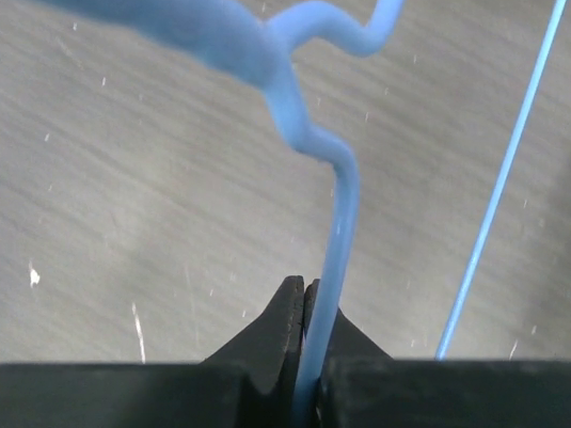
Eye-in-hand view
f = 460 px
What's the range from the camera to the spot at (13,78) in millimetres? 432
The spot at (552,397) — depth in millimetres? 31
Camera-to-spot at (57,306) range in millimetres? 431
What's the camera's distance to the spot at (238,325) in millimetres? 411
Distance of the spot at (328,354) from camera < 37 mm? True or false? false
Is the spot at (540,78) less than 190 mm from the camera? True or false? false
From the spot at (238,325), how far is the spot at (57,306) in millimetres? 169
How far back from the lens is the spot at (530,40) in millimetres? 376
